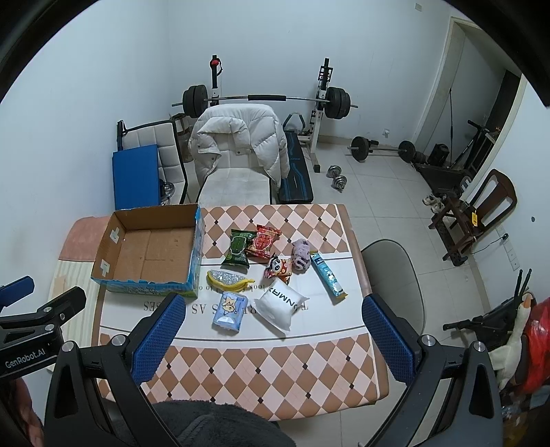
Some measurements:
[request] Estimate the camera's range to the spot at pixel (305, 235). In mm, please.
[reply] It's roughly 711 millimeters from the lens.
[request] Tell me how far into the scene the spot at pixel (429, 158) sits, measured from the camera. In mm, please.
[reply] The camera is 2436 millimeters from the spot at pixel (429, 158).
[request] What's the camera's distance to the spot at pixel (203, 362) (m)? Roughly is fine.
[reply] 0.46 meters from the camera.
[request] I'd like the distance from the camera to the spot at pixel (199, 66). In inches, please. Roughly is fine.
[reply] Approximately 60 inches.
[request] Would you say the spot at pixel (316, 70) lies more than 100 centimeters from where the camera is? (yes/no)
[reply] yes
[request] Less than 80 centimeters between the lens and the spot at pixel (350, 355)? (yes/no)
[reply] yes
